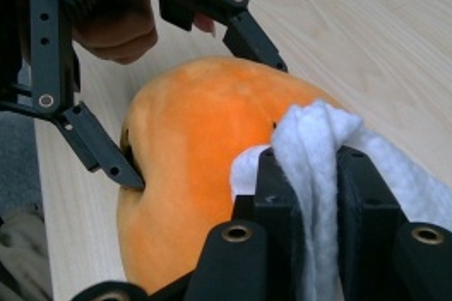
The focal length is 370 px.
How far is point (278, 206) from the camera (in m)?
0.072
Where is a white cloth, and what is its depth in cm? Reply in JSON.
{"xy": [317, 127], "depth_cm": 9.4}
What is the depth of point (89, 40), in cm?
18.7
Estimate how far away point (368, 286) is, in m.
0.073
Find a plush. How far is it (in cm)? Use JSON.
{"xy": [206, 110], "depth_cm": 11.4}
